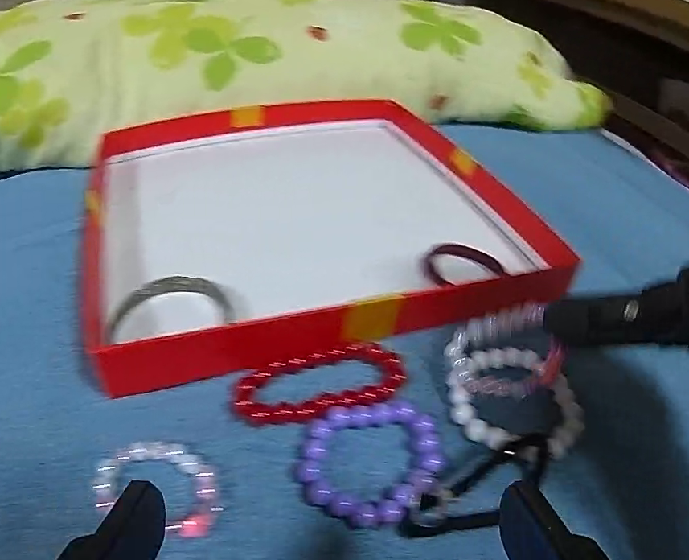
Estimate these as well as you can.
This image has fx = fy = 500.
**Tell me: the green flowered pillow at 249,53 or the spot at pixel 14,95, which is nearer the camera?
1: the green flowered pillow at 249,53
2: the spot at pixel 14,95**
2

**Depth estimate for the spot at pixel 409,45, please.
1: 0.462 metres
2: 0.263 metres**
1

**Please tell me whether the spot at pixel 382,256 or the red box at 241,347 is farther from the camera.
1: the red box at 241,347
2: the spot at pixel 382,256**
2

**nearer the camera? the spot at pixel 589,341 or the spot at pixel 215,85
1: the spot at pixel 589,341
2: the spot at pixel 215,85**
1

